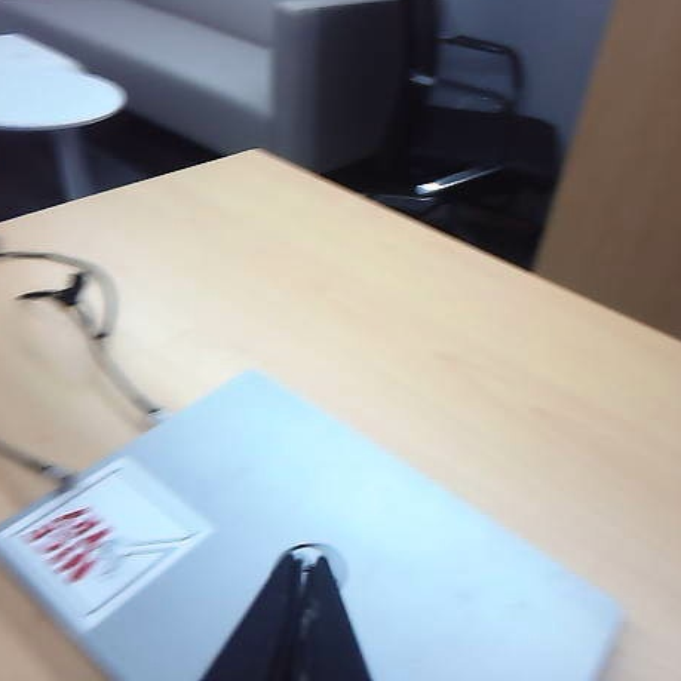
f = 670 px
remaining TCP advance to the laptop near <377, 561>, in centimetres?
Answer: 22
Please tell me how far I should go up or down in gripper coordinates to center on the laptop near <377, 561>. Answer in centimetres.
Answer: down: 27
